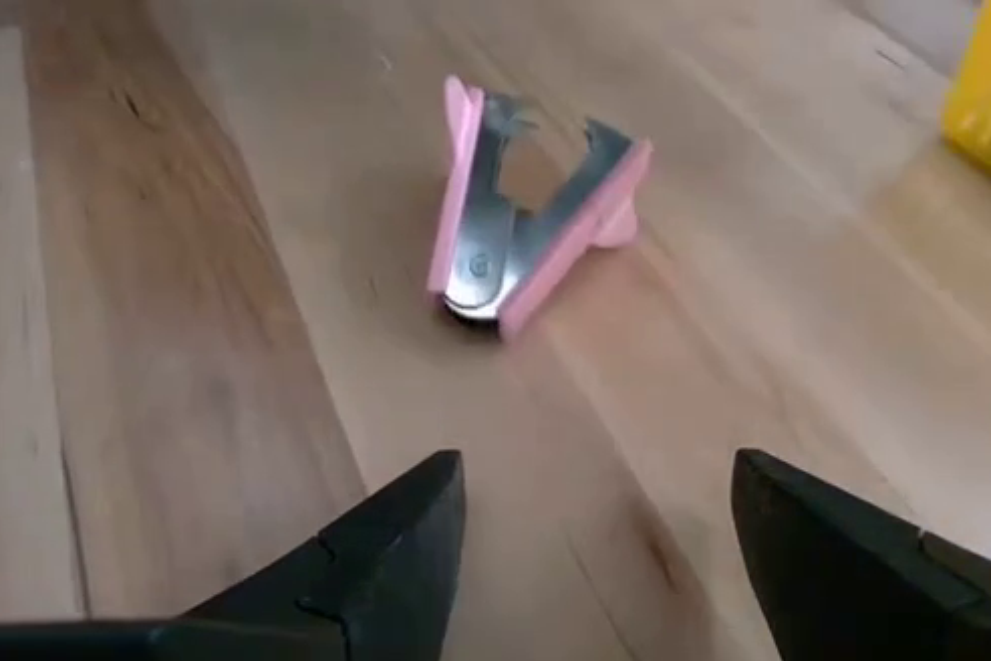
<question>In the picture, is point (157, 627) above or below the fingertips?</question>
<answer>In the picture, point (157, 627) is below the fingertips.</answer>
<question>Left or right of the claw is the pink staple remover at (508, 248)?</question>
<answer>Left, judging by the image.</answer>
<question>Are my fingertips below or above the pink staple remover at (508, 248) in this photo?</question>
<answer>In the photo, the fingertips are below the pink staple remover at (508, 248).</answer>
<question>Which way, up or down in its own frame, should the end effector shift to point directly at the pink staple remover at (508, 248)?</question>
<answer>Go up.</answer>
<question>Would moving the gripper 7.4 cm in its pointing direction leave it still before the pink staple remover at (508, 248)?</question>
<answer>nope</answer>
